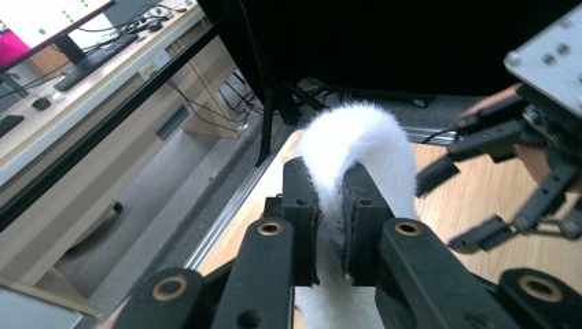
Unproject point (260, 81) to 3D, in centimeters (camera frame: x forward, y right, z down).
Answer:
(155.7, -15.6, -43.2)

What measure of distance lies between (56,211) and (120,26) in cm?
107.8

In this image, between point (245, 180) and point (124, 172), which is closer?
point (124, 172)

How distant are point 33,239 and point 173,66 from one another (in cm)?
87.0

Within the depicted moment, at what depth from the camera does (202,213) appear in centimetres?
154.3

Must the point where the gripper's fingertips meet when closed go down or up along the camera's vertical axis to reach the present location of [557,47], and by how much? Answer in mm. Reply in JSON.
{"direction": "up", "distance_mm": 71}

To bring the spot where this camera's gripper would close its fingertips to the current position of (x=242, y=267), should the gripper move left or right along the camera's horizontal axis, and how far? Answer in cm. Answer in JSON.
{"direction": "left", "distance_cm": 2.0}

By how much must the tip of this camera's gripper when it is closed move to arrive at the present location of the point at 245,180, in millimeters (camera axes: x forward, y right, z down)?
(1482, -251, 81)

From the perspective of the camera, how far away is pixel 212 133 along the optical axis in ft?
6.47

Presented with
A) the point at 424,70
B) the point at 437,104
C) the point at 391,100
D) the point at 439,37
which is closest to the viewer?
the point at 439,37

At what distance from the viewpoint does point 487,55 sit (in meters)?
1.12

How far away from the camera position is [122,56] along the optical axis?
1.33 metres

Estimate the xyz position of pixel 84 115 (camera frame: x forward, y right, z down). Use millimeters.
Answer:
(1188, -829, -194)

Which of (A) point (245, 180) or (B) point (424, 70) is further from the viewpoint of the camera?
(A) point (245, 180)

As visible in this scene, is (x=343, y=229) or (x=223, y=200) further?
(x=223, y=200)

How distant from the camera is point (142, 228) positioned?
1.64m

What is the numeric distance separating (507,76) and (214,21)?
119.6cm

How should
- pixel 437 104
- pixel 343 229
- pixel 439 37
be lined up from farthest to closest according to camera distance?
pixel 437 104, pixel 439 37, pixel 343 229

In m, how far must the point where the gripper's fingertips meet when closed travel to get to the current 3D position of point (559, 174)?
0.17

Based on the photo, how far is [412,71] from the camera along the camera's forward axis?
1.34 m

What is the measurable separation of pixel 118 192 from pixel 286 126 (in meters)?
0.96

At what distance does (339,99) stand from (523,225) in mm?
1646

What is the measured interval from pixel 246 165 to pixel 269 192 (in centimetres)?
104.1

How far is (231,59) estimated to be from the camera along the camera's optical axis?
5.777 ft

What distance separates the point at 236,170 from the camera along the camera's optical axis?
5.472ft

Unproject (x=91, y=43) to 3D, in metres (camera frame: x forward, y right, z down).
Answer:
(1.617, -1.091, -0.664)

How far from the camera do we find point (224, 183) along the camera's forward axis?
163.5cm
